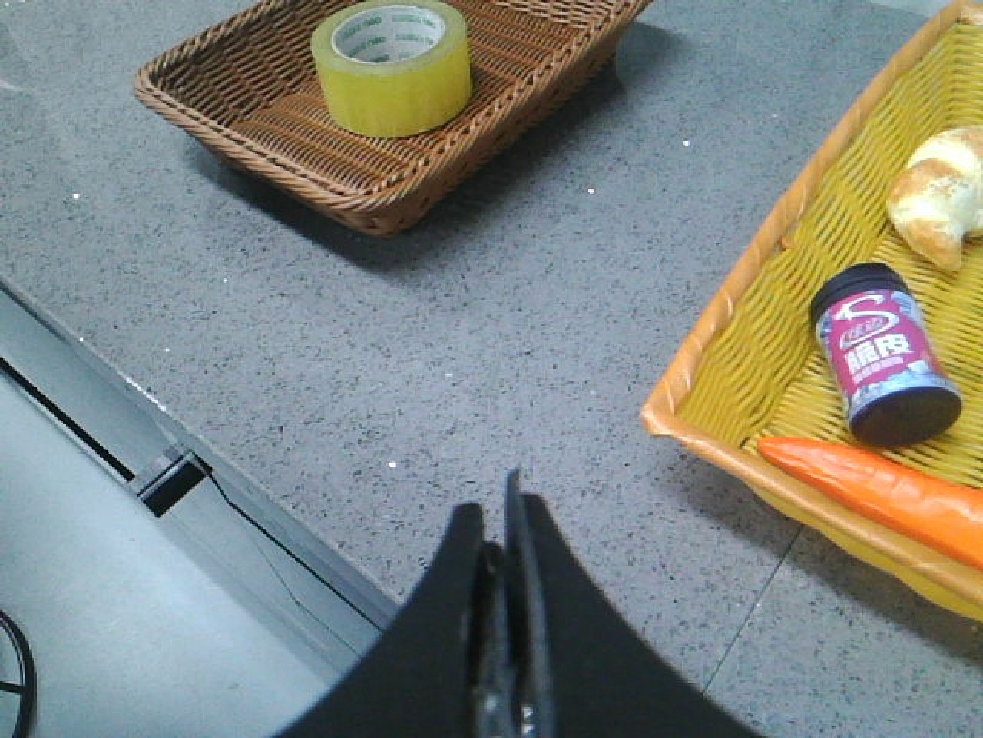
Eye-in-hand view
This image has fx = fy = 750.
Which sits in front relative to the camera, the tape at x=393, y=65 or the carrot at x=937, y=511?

The carrot

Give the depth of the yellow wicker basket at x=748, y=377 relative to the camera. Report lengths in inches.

14 inches

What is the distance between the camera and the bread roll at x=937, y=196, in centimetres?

42 centimetres

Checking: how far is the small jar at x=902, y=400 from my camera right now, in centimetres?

33 centimetres

